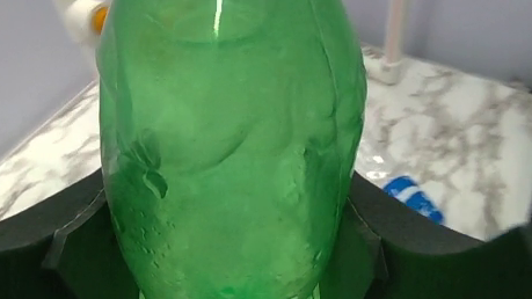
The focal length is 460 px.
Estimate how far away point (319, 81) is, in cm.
7.8
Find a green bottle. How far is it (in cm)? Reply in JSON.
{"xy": [226, 144], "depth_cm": 7.5}
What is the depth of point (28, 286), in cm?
6.1
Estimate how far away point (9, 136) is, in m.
0.738
